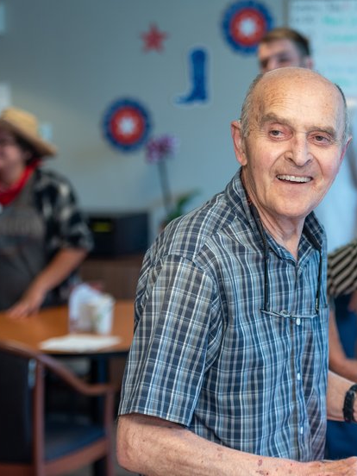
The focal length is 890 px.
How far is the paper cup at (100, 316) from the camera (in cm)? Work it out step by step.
Edges: (103, 293), (99, 335)
Actual size ≈ 17.2 cm
Size in pixels = √((103 − 99)² + (335 − 293)²) = 42 px
Depth = focal length × actual size ÷ size in pixels = 890 × 17.2 ÷ 42 = 364.5 cm
